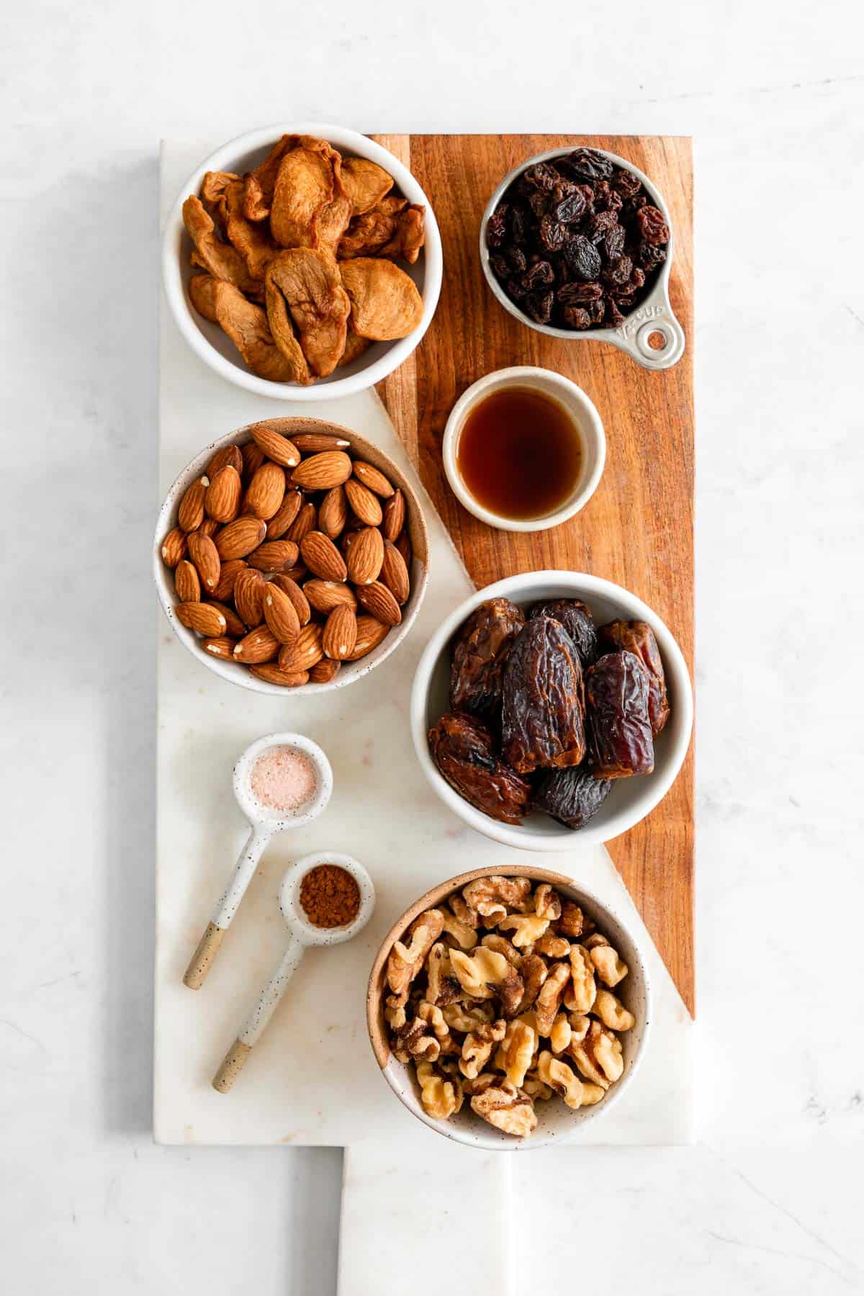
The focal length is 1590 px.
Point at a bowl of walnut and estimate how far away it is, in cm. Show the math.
Position in the image: (509, 1007)
Opposite edges: (377, 1062), (639, 952)
Apparent size = √((639 - 377)² + (1062 - 952)²) = 284 px
Real size ≈ 11.3 cm
Depth = focal length · real size / apparent size = 1590 · 11.3 / 284 = 63.3 cm
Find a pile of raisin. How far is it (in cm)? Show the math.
Position in the image: (577, 241)
Opposite edges: (508, 189), (646, 294)
Apparent size = √((646 - 508)² + (294 - 189)²) = 173 px
Real size ≈ 7.0 cm
Depth = focal length · real size / apparent size = 1590 · 7.0 / 173 = 64.3 cm
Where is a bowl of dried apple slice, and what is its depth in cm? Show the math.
Position in the image: (302, 262)
Opposite edges: (180, 194), (424, 330)
Apparent size = √((424 - 180)² + (330 - 194)²) = 279 px
Real size ≈ 11.2 cm
Depth = focal length · real size / apparent size = 1590 · 11.2 / 279 = 63.8 cm
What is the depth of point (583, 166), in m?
0.644
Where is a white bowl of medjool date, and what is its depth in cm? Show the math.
Position in the image: (551, 709)
Opposite edges: (421, 764), (683, 657)
Apparent size = √((683 - 421)² + (764 - 657)²) = 283 px
Real size ≈ 11.2 cm
Depth = focal length · real size / apparent size = 1590 · 11.2 / 283 = 62.9 cm
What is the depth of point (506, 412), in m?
0.690
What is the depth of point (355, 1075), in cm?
69.0
